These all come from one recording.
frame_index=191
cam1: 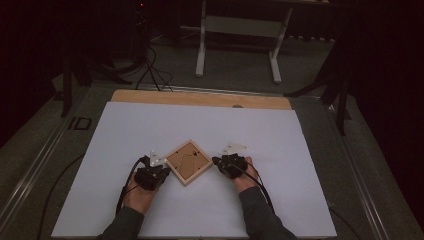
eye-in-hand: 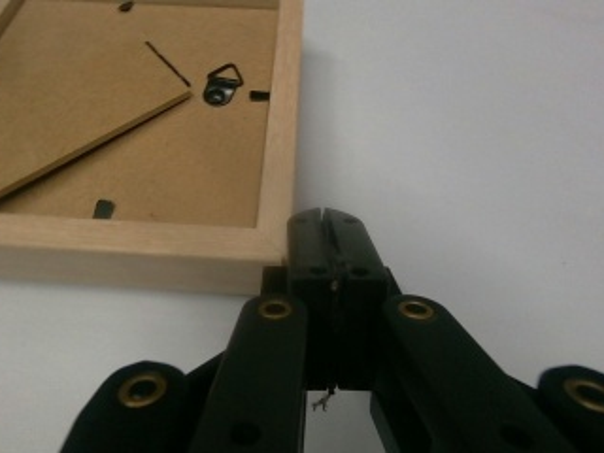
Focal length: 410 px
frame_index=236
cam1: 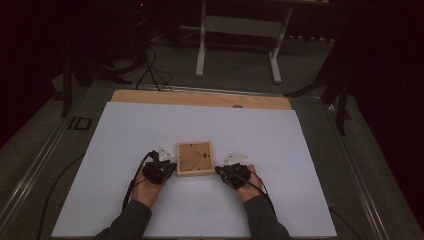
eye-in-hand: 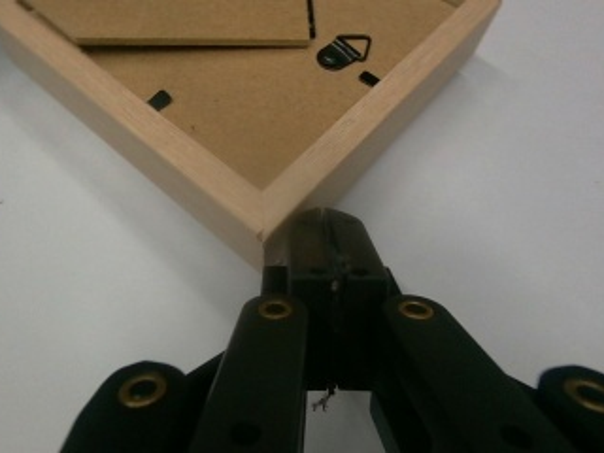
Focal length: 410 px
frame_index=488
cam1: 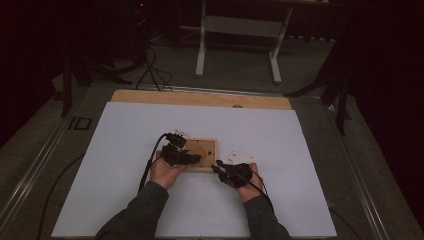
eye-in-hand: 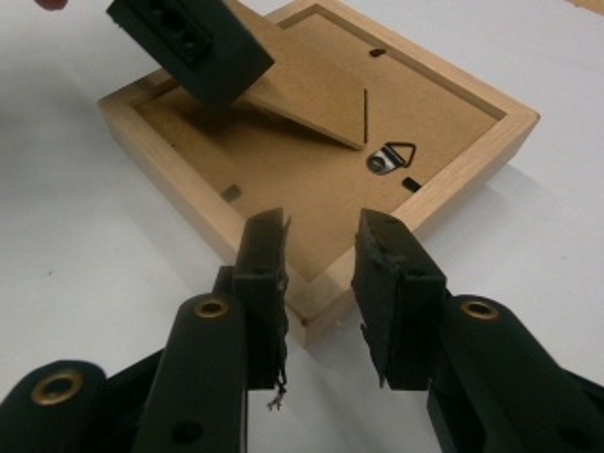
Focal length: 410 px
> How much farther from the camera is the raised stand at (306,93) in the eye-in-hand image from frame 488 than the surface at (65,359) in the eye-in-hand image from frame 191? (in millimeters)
31 mm
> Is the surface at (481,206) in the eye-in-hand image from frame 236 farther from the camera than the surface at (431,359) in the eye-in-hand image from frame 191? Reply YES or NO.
YES
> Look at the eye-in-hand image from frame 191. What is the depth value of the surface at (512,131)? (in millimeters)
Approximately 168 mm
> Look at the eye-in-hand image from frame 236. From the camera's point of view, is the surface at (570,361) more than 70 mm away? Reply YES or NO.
YES
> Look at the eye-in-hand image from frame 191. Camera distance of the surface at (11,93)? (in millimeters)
Approximately 108 mm
